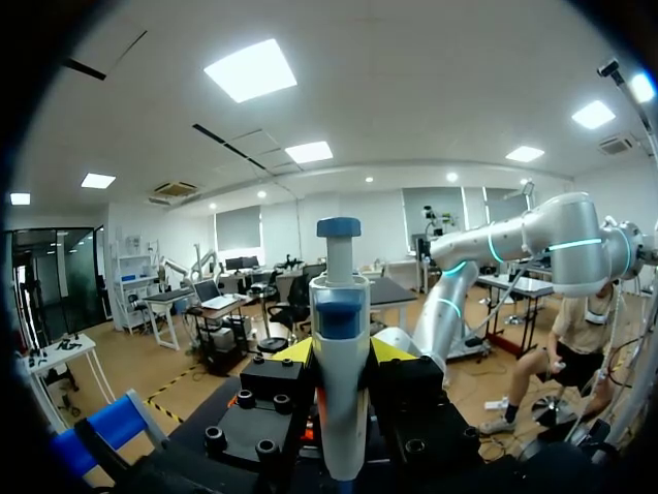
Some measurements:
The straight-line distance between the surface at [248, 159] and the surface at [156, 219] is 123.6 in.
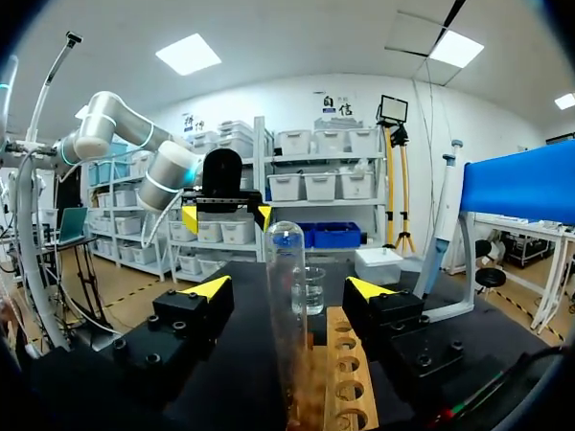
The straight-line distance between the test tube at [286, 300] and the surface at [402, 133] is 79.7 in.
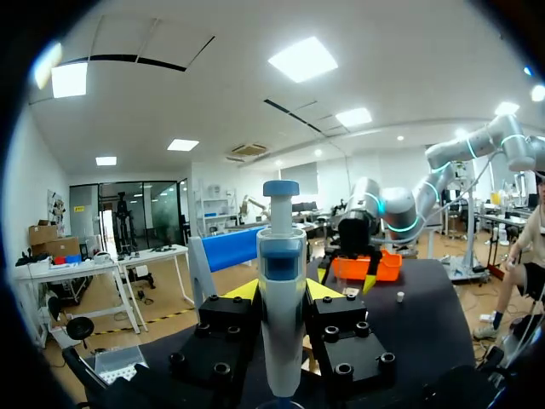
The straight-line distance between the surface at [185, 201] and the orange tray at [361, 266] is 244.2 in.
